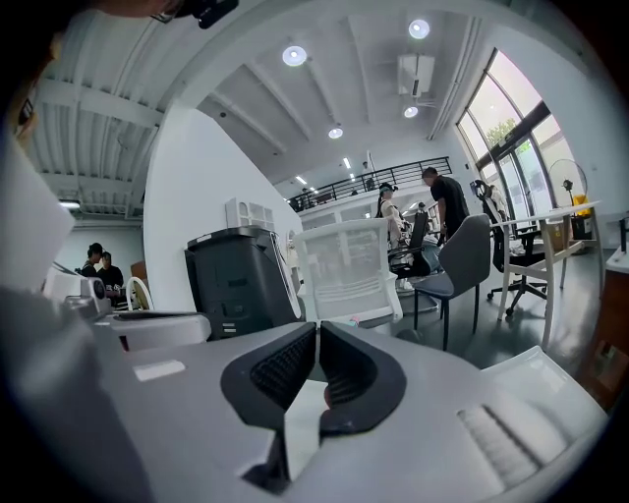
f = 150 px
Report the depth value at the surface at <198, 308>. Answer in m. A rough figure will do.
0.8 m
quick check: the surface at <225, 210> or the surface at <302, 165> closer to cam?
the surface at <225, 210>
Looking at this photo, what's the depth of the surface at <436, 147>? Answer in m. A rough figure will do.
3.9 m
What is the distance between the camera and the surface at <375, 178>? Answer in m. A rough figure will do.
5.1 m
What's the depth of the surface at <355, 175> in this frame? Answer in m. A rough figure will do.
5.8 m
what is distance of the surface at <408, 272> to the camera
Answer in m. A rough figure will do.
1.4 m
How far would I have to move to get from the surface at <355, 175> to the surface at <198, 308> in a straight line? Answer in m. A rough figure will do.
6.5 m
